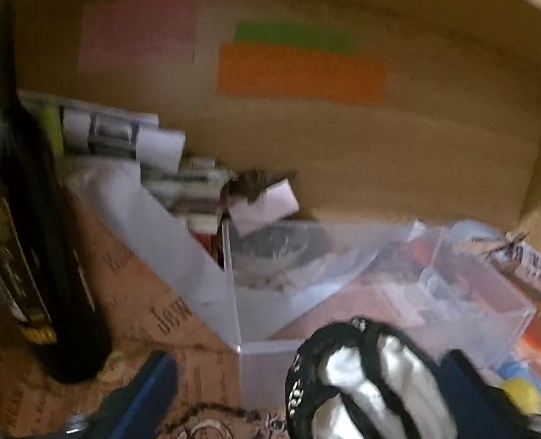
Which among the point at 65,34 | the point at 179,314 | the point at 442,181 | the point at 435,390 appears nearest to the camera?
the point at 435,390

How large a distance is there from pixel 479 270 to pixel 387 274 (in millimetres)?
124

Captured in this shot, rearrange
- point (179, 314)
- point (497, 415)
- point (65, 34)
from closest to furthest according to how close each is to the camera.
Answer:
point (497, 415), point (179, 314), point (65, 34)

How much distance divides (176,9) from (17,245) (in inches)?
11.97

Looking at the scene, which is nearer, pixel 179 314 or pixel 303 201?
pixel 179 314

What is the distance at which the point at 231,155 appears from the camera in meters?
0.411

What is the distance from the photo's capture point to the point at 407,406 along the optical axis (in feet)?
0.459

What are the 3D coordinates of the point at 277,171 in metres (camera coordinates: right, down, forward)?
(0.009, -0.061, 0.426)

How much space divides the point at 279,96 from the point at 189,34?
133 mm

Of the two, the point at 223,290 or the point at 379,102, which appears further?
the point at 379,102

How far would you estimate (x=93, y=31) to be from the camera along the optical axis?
1.053ft

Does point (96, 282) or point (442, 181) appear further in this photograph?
point (442, 181)

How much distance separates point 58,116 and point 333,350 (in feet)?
0.892

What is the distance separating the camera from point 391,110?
0.407m

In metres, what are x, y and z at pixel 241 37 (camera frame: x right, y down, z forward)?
(-0.038, -0.213, 0.354)

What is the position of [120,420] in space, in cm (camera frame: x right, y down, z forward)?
(-4.0, 4.9, 6.9)

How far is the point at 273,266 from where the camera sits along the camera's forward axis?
35.8 centimetres

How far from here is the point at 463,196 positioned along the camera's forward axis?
1.542 feet

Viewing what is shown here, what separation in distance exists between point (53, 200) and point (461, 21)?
16.92 inches

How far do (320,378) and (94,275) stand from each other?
0.673 feet

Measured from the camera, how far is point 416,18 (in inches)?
13.45

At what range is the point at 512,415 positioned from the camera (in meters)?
0.058

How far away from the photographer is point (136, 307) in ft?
0.836
